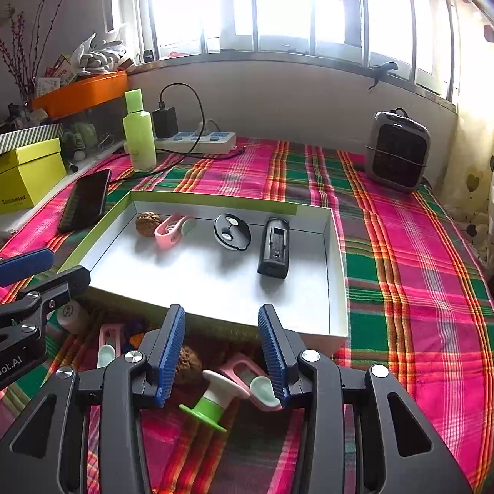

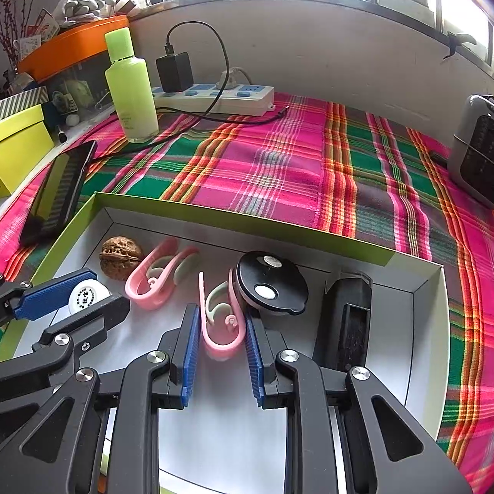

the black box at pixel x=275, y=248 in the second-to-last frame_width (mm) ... 25
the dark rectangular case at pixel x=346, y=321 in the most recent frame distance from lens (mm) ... 98
